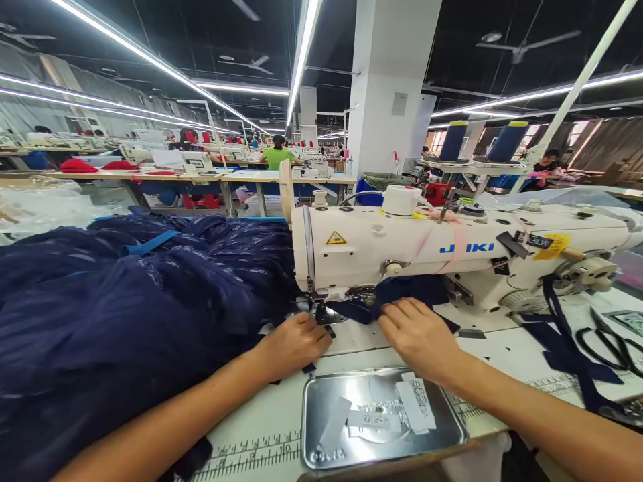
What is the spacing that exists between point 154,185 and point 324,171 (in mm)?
1506

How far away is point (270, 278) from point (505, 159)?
0.664 metres

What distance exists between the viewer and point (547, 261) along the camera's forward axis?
25.3cm

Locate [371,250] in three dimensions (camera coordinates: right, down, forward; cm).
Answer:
(5.2, 1.3, 21.5)

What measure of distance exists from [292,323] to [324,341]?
0.171 ft

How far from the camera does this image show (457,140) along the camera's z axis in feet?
1.497

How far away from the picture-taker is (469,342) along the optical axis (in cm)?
30.4

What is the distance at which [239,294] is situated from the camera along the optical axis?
0.266 m

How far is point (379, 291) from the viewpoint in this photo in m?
0.391

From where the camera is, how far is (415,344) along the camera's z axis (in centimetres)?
21.3

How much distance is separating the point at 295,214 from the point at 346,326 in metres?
0.260

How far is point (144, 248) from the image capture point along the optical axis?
0.344 meters

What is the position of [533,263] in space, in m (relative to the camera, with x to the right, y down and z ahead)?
(0.280, 0.039, 0.251)

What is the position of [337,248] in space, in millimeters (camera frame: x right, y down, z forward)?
(16, 9, 210)

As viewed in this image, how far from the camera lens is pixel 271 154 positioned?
8.905ft

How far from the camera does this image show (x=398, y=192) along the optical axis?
0.236m
